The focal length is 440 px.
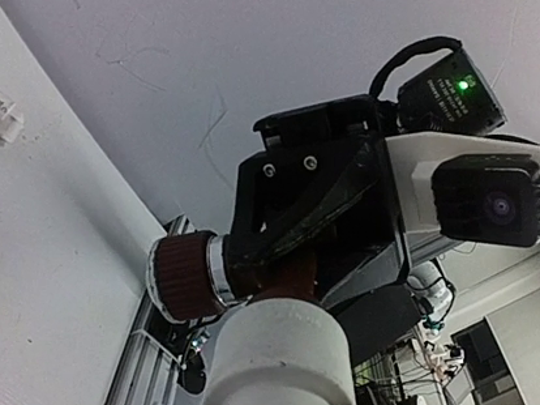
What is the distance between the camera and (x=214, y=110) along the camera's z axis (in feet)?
2.42

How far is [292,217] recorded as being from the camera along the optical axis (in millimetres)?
167

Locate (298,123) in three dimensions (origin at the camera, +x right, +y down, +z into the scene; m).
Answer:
(0.014, -0.039, 0.219)

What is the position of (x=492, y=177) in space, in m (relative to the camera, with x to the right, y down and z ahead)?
(0.089, -0.010, 0.162)

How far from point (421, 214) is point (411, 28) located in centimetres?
56.6

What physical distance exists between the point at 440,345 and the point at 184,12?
2.90 meters

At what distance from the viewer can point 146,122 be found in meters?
0.74

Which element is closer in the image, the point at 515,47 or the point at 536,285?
the point at 515,47

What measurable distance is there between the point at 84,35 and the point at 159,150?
244 millimetres

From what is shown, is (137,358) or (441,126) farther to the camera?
(137,358)

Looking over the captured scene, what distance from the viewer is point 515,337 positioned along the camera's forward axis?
506.9cm

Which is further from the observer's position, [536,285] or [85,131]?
[536,285]

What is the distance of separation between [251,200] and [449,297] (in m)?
2.17

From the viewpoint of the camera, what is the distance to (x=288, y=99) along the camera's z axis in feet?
2.39

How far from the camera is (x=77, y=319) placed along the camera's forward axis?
1.685 ft

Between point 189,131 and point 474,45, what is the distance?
512 mm

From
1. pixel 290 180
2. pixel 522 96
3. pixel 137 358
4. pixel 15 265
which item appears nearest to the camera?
pixel 290 180

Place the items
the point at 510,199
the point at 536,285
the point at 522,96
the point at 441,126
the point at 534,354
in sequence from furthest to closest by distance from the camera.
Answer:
1. the point at 536,285
2. the point at 534,354
3. the point at 522,96
4. the point at 441,126
5. the point at 510,199

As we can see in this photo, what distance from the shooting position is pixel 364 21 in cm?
66.1

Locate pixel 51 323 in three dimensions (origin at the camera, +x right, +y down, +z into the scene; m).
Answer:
(-0.260, 0.142, 0.472)

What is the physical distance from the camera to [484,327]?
564.2cm

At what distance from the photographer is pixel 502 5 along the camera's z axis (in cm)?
62.7

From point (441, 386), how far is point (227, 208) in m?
2.33
